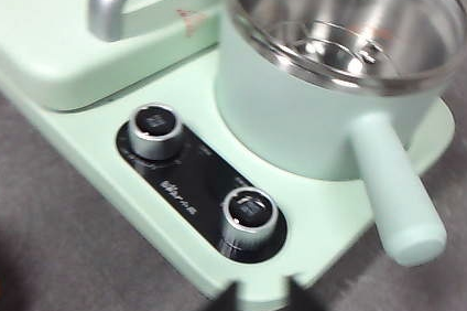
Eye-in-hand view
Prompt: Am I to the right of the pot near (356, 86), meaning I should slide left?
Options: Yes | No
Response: No

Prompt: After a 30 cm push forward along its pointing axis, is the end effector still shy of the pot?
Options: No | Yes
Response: No

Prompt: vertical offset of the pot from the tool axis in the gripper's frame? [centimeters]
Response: 2.0 cm up

